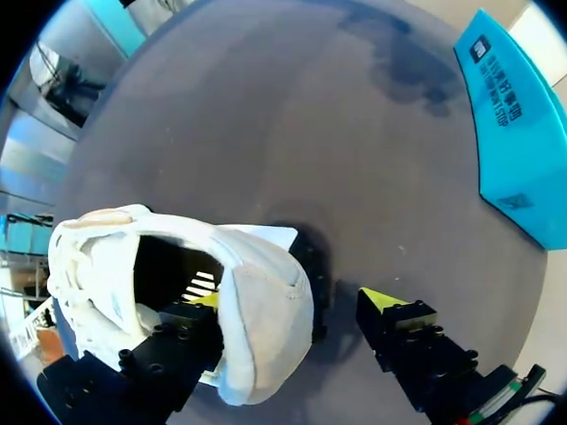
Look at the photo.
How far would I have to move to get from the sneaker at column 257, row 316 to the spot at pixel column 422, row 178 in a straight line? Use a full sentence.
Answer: The real-world distance between the sneaker at column 257, row 316 and the spot at pixel column 422, row 178 is approximately 7.5in.
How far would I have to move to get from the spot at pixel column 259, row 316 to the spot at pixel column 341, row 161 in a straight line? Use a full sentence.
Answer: The real-world distance between the spot at pixel column 259, row 316 and the spot at pixel column 341, row 161 is approximately 5.9in.
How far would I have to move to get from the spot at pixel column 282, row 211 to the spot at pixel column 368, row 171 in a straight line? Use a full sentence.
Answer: The real-world distance between the spot at pixel column 282, row 211 and the spot at pixel column 368, row 171 is approximately 3.3in.
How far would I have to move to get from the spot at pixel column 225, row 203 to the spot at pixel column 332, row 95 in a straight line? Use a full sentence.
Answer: The real-world distance between the spot at pixel column 225, row 203 and the spot at pixel column 332, row 95 is approximately 5.9in.
